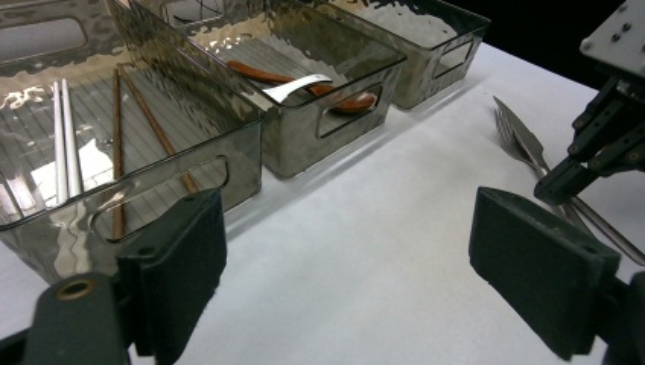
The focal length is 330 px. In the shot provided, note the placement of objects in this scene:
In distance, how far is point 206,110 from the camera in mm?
294

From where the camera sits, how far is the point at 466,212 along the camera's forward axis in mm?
290

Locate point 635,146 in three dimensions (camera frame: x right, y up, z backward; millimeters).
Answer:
(220, 26, -231)

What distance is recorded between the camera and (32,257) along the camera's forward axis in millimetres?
164

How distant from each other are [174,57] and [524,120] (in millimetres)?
400

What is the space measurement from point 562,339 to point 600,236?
0.29 metres

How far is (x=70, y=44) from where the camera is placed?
13.22 inches

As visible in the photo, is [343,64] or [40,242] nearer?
[40,242]

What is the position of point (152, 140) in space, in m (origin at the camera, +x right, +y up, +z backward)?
(-0.155, 0.039, -0.300)

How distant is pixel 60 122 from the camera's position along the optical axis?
0.30 metres

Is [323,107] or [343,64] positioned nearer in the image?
[323,107]

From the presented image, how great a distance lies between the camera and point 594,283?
0.06m

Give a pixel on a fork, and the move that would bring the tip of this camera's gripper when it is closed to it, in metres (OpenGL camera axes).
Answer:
(511,145), offset (0.200, 0.049, -0.249)

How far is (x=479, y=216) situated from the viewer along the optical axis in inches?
3.54

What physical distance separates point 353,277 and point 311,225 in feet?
0.17

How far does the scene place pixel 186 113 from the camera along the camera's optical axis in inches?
12.95

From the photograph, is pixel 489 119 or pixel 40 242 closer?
pixel 40 242

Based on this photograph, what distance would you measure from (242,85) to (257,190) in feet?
0.27
